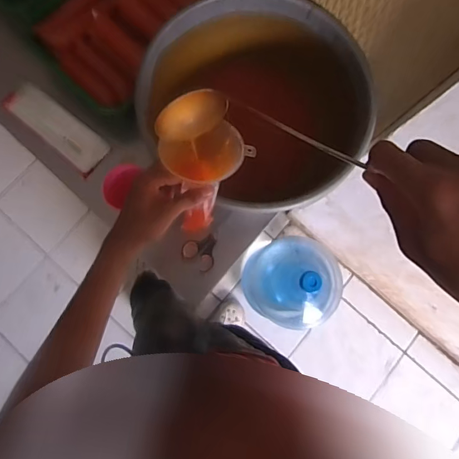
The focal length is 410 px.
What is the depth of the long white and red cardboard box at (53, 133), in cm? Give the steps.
Edge pixels: (16, 90), (99, 162)
Actual span ≈ 21.0 cm
Span in the image = √((99 − 16)² + (162 − 90)²) = 110 px
Depth = focal length × actual span / span in the image = 410 × 21.0 / 110 = 78.3 cm
